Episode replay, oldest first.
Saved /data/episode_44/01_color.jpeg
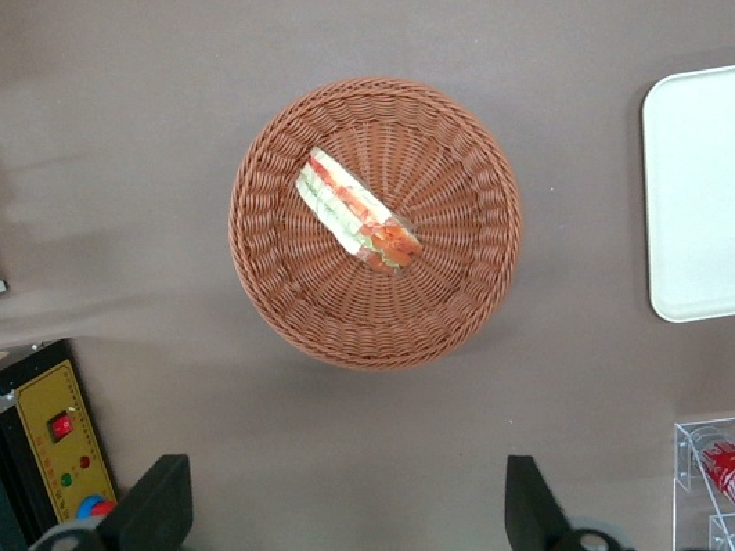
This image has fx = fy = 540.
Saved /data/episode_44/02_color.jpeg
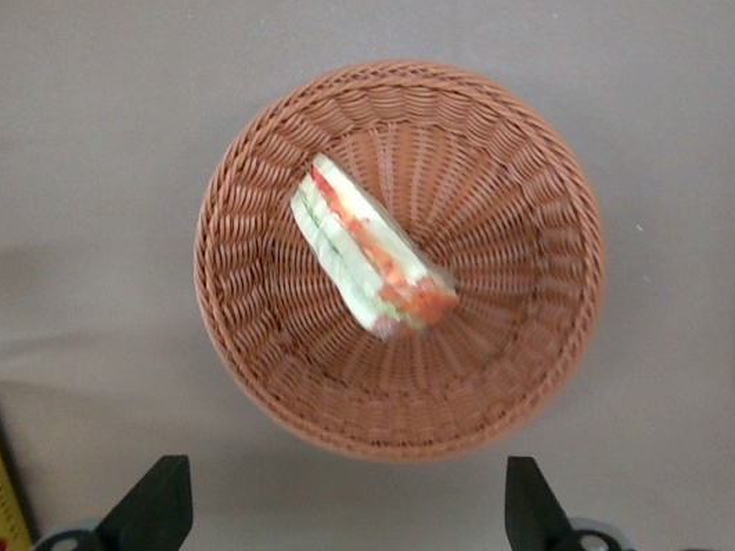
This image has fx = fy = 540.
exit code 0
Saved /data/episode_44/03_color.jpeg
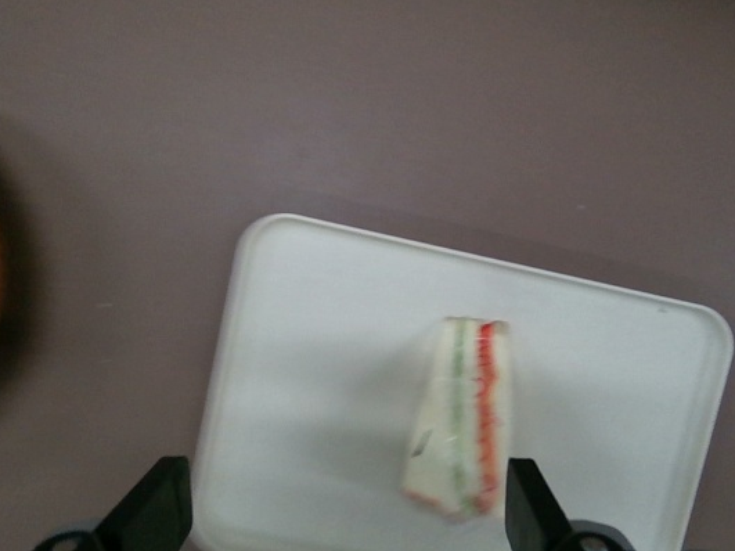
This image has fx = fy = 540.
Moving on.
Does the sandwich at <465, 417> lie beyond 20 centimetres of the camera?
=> yes
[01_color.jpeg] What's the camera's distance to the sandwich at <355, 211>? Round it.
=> 48 centimetres
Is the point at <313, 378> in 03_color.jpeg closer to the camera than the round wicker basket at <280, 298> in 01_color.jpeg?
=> yes
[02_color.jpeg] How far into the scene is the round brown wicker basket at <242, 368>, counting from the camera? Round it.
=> 41 centimetres
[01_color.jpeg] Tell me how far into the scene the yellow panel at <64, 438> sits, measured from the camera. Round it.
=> 59 centimetres
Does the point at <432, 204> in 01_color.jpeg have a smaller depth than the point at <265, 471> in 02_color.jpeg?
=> no
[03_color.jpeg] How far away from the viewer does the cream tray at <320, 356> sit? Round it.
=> 41 centimetres
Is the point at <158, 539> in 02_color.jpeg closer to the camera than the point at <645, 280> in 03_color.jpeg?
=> yes
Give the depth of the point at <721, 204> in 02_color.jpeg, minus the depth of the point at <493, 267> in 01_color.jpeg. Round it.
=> -14 centimetres
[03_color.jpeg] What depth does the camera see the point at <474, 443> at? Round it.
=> 40 centimetres
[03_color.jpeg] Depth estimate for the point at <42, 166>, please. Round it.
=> 41 centimetres
